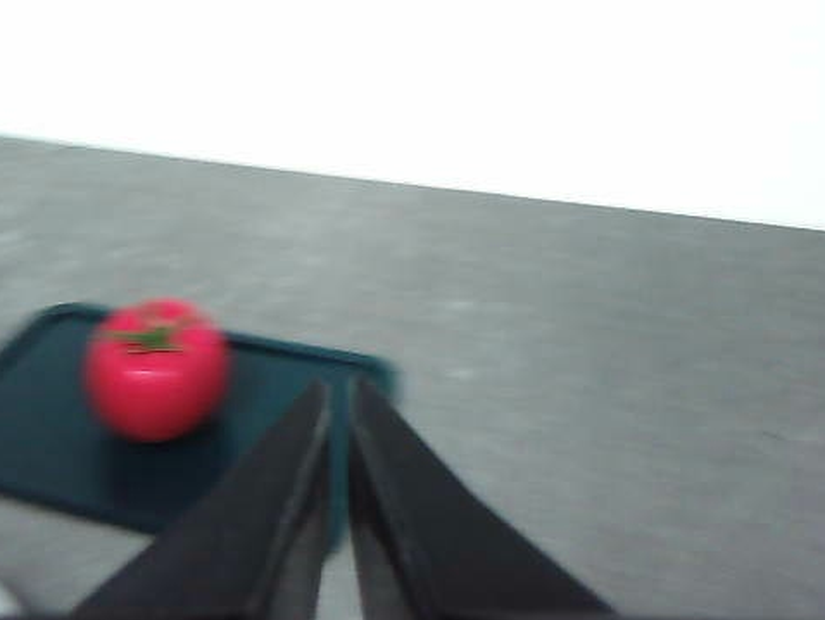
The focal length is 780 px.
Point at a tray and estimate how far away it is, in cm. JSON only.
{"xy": [12, 437], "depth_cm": 46.1}
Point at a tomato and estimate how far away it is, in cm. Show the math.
Position in the image: (156, 368)
Edges: (83, 370), (230, 370)
Size in the image = 230 − 83 = 147 px
True size ≈ 8.3 cm
Depth = focal length × true size / size in the image = 780 × 8.3 / 147 = 44.0 cm
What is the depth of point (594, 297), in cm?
59.4
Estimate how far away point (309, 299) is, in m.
0.59
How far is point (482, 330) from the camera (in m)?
0.56
